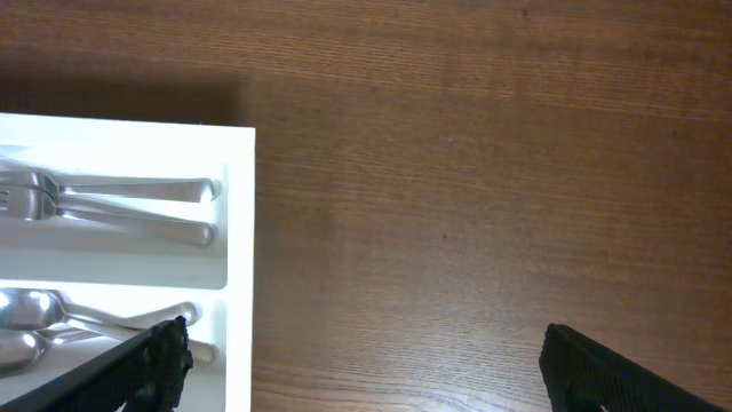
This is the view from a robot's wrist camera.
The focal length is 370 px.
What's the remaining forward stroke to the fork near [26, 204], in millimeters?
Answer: 195 millimeters
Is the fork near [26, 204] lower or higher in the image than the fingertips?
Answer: higher
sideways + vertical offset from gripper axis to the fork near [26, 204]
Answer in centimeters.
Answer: left: 27.2 centimeters, down: 5.1 centimeters
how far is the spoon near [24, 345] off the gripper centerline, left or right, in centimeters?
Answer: left: 27.9 centimeters
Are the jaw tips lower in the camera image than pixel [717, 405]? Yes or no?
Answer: no
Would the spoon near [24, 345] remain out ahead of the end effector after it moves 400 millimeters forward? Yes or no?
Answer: no
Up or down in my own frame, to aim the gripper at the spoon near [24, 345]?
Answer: down
